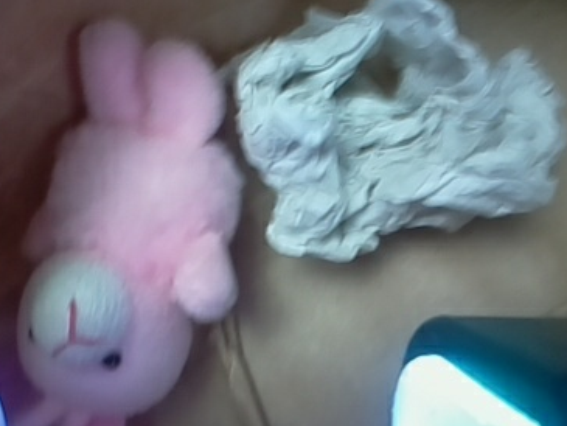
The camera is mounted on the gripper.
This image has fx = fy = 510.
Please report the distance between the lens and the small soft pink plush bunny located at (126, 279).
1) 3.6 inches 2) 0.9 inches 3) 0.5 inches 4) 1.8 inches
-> 1
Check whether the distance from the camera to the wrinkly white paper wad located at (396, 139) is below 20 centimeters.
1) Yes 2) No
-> 1
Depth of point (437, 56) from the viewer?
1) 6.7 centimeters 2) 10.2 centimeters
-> 2
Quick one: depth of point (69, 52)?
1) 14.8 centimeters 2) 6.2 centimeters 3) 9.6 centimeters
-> 3
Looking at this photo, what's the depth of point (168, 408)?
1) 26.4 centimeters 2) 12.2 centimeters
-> 2
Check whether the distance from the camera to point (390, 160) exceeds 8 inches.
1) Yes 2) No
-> 2
